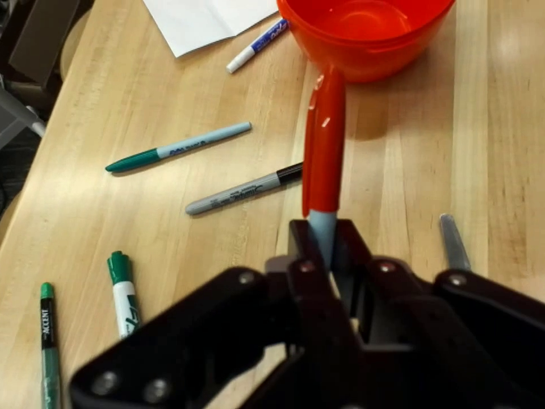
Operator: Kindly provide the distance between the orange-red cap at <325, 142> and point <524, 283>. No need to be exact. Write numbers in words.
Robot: Twenty-five centimetres.
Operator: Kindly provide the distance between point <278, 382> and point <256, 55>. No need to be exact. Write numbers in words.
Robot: Thirty-eight centimetres.
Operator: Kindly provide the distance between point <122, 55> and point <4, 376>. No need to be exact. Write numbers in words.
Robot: Thirty-three centimetres.
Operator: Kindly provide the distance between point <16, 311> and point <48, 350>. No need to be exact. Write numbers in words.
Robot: Six centimetres.
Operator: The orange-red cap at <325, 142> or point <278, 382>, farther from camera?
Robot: The orange-red cap at <325, 142>.
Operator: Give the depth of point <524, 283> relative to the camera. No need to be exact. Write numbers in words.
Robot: Thirty-one centimetres.
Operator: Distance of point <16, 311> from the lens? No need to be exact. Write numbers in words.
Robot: Thirty-five centimetres.
